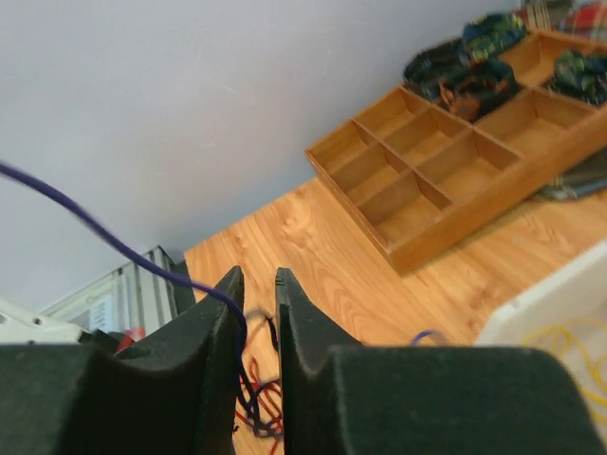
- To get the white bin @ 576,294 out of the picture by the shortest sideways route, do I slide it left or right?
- Right.
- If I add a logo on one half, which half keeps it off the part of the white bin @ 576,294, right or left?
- Left.
